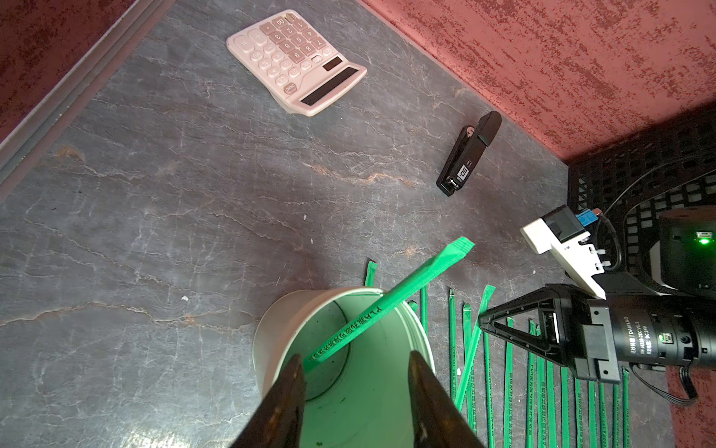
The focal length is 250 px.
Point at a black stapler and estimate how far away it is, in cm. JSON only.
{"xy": [469, 155], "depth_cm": 39.2}
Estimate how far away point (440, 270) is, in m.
0.14
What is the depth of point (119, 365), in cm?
21.6
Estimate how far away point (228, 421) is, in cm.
23.7
